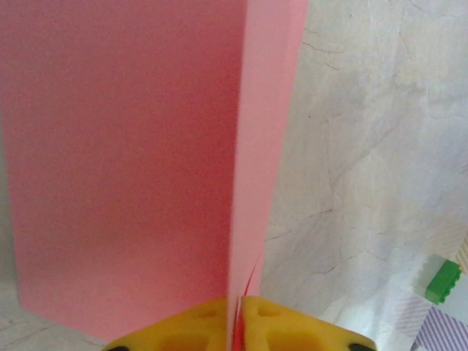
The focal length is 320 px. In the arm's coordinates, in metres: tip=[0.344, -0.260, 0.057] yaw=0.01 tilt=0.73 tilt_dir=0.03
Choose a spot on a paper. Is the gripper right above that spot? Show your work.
Paper: pixel (119, 159)
Going straight down, the gripper lands at: (172, 258)
Offset right in the image: about -0.014 m
Offset up in the image: about 0.042 m
Image right, in the arm's axes = (cos(yaw), sin(yaw)) = (cos(0.01), sin(0.01)) = (1.000, 0.010)
Image up, in the arm's axes = (-sin(yaw), cos(yaw)) = (-0.010, 1.000)
Move = offset right * image right + offset up * image up = -0.014 * (1.000, 0.010) + 0.042 * (-0.010, 1.000) = (-0.014, 0.042) m
Goal = tip + move = (0.344, -0.260) + (-0.014, 0.042) = (0.330, -0.218) m
Distance to move = sqrt((-0.014)^2 + 0.042^2) = 0.044 m
Lined up (within 0.02 m)? 0.044 >= 0.02, so no
